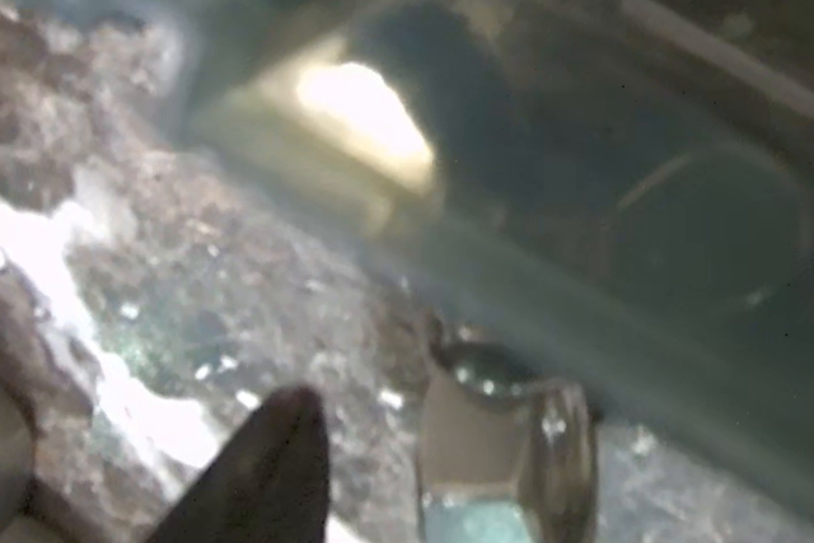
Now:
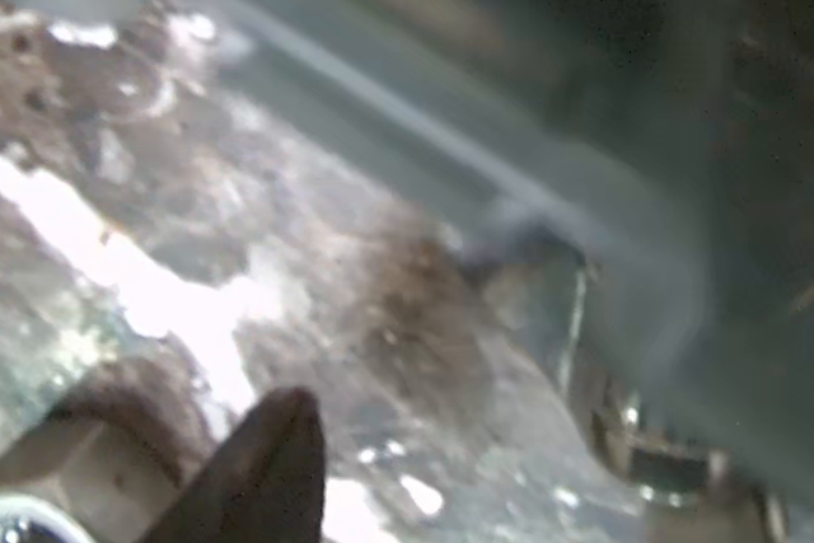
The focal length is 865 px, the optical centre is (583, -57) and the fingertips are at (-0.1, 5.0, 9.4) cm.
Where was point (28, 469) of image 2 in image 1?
out of view
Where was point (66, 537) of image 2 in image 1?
out of view
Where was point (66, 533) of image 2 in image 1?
out of view
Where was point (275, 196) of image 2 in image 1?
[92, 117]
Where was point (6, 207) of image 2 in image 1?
out of view
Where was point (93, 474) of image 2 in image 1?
out of view
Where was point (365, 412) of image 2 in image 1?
[197, 328]
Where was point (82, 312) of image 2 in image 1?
out of view
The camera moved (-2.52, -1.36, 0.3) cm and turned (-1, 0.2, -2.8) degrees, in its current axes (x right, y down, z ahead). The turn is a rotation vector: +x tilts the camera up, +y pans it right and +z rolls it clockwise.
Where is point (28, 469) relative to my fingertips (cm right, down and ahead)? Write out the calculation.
Match in image 1: out of view, so can't triangulate
Estimated depth ≈ 11.1 cm
Right of the camera ≈ -7.2 cm
Down from the camera ≈ 6.4 cm
From the fingertips = (right, down, depth) − fingertips = (-7.2, 6.4, 11.1) − (-0.1, 5.0, 9.4) = (-7.1, 1.4, 1.7) cm
Would closing now pinch that exact spot? no
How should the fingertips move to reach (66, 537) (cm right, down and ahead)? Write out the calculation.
Match in image 1: out of view, so can't triangulate
Estimated depth ≈ 10.8 cm
Right of the camera ≈ -6.5 cm
Down from the camera ≈ 7.0 cm
From the fingertips = (right, down, depth) − fingertips = (-6.5, 7.0, 10.8) − (-0.1, 5.0, 9.4) = (-6.4, 2.0, 1.4) cm
Would closing now pinch that exact spot? no
